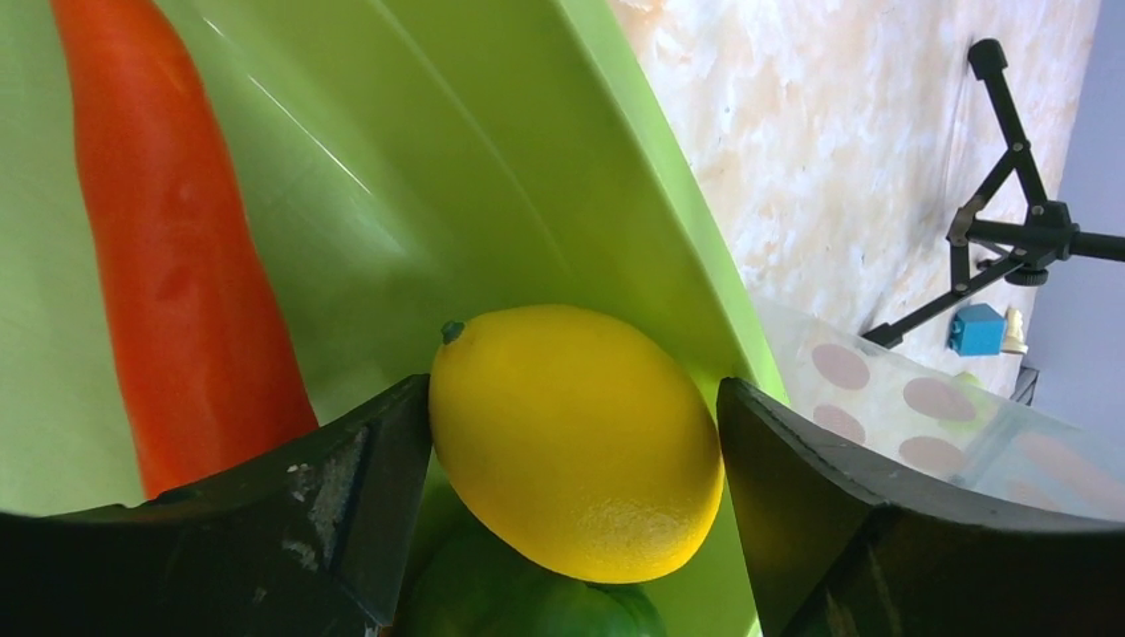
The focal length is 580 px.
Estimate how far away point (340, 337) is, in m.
0.151
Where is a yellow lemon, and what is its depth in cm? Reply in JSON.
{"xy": [576, 437], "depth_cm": 12.4}
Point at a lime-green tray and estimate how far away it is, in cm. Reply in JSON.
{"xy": [466, 175], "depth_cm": 13.5}
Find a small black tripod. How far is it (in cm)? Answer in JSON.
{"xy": [1044, 239], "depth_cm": 33.8}
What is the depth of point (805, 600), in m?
0.093
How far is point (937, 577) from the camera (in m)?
0.059
